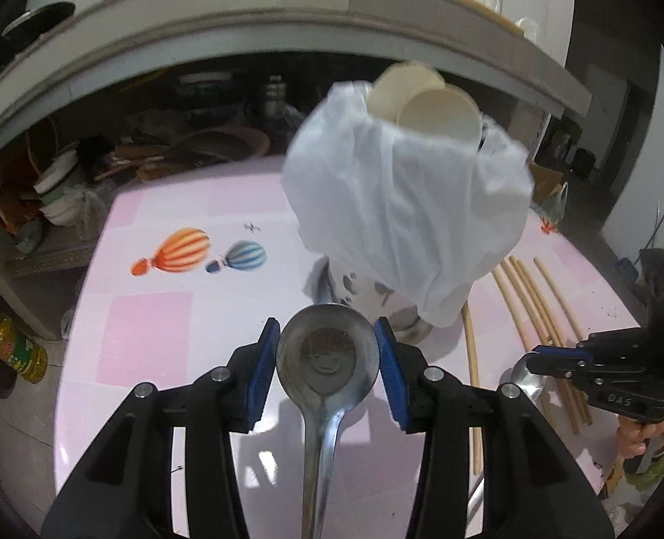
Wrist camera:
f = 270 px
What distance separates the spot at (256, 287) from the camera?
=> 23.5 cm
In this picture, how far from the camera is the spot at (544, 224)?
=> 37.3 cm
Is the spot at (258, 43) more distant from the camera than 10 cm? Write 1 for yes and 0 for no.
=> 1
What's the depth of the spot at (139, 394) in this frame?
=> 6.2 cm
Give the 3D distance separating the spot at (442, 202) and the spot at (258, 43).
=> 29.8 cm
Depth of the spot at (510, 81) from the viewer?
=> 29.8 cm
